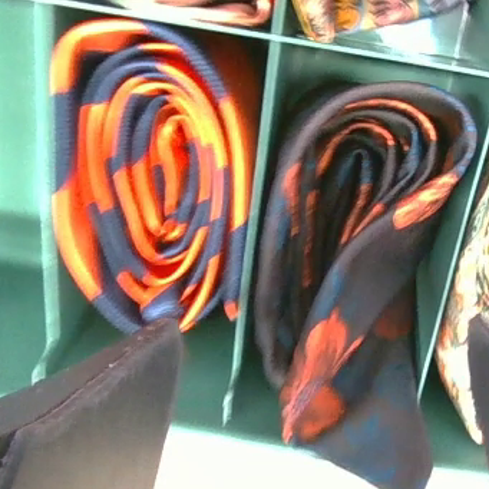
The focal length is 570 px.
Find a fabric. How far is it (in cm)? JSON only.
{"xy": [154, 109], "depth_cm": 17.1}
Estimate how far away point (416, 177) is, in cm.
16.3
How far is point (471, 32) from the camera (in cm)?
18.8
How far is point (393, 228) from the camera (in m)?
0.16
